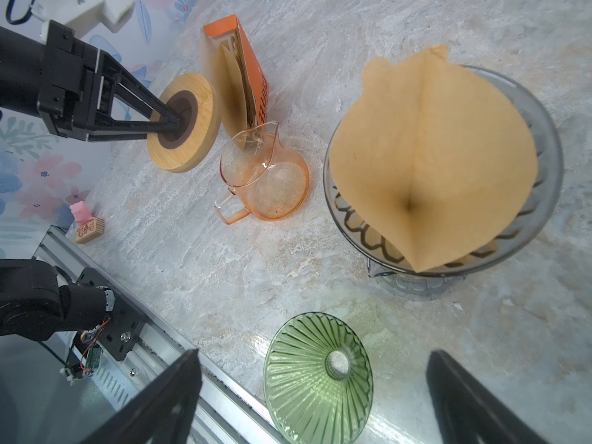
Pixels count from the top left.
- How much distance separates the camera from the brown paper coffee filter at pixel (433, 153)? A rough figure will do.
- 16 centimetres.
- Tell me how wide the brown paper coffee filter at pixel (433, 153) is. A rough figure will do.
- 10 centimetres.
